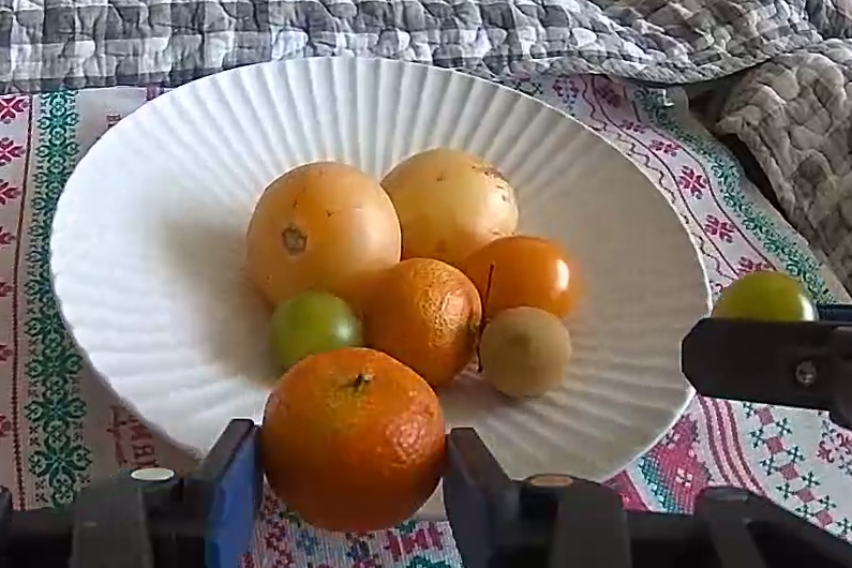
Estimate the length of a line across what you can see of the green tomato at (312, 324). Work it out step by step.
True size ≈ 2.5 cm
Edges: (270, 338), (355, 311)
Size in the image = sqrt((355 - 270)^2 + (338 - 311)^2) = 89 px
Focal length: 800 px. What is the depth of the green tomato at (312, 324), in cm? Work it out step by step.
Distance from the camera = focal length * true size / size in the image = 800 * 2.5 / 89 = 22.5 cm
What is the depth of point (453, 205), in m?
0.260
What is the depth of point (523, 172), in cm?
30.7
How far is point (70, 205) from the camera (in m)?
0.242
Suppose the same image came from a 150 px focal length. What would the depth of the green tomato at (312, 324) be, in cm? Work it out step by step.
Distance from the camera = focal length * true size / size in the image = 150 * 2.5 / 89 = 4.2 cm
